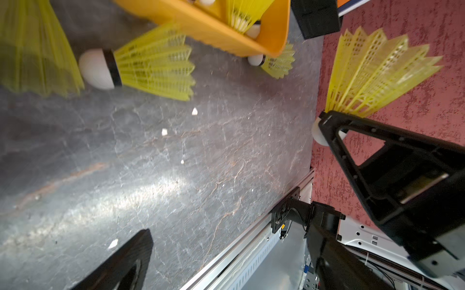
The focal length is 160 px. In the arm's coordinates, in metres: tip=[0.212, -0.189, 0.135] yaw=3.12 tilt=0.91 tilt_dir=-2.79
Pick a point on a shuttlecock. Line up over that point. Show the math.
Shuttlecock: at (372, 75)
Where the gripper would land: (141, 180)
Offset right in the picture ≈ 0.089 m
Offset up in the picture ≈ 0.090 m
Picture right, in the arm's axes = (cos(yaw), sin(yaw)) = (cos(3.12), sin(3.12)) = (-1.000, 0.022)
Picture up, in the arm's axes = (-sin(yaw), cos(yaw)) = (-0.022, -1.000)
Move = offset right · picture right + offset up · picture up = 0.089 · (-1.000, 0.022) + 0.090 · (-0.022, -1.000) = (-0.091, -0.088) m
Target = tip + move = (0.212, -0.189) + (-0.091, -0.088) = (0.121, -0.277) m
Distance to move = √((-0.091)² + (-0.088)²) = 0.127 m
Lined up to begin with (within 0.02 m)? 0.127 ≥ 0.02, so no
